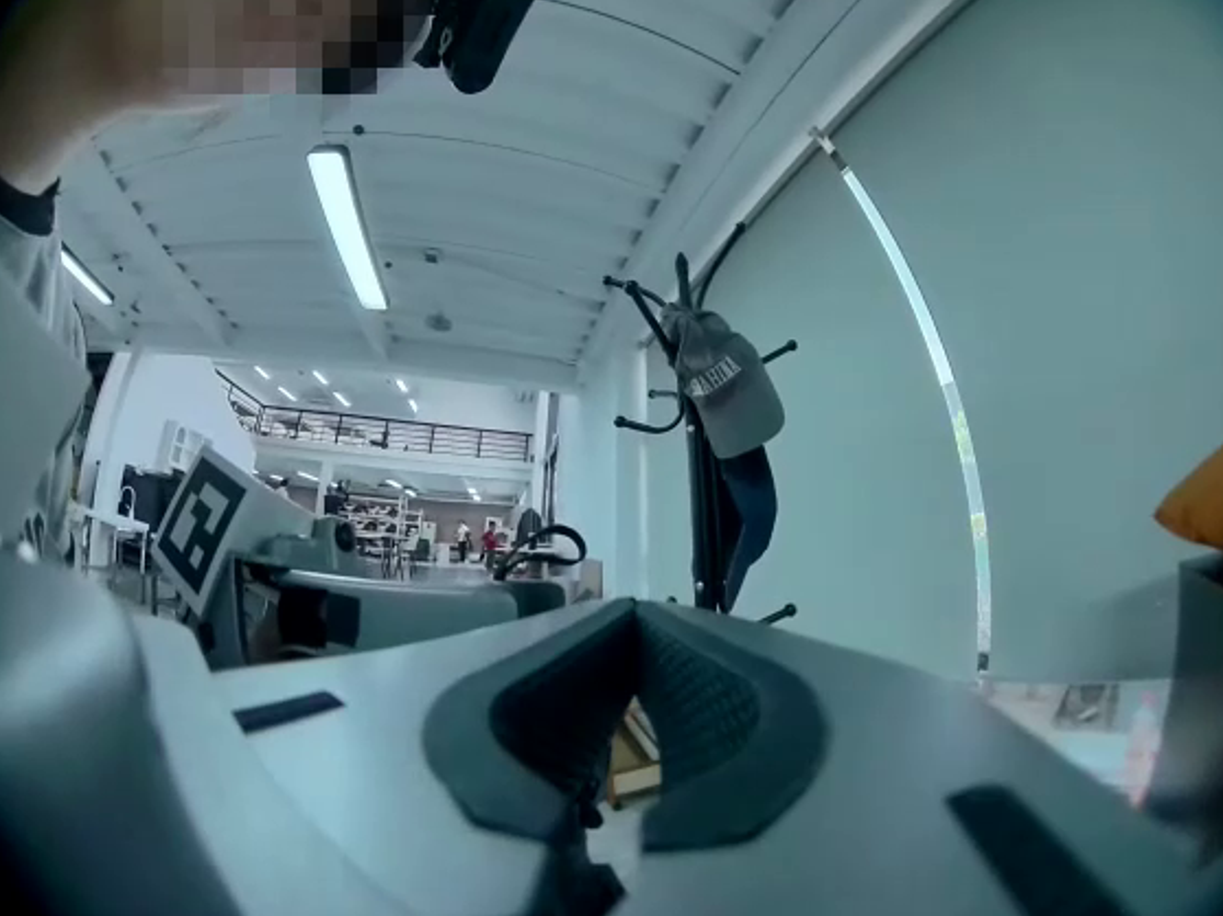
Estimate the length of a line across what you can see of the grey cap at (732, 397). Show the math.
Physical size ≈ 21.8 cm
Edge pixels: (688, 309), (757, 446)
Apparent size = √((757 - 688)² + (446 - 309)²) = 153 px
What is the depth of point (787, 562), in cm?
106.5
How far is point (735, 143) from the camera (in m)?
1.114
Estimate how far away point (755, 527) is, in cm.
44.2
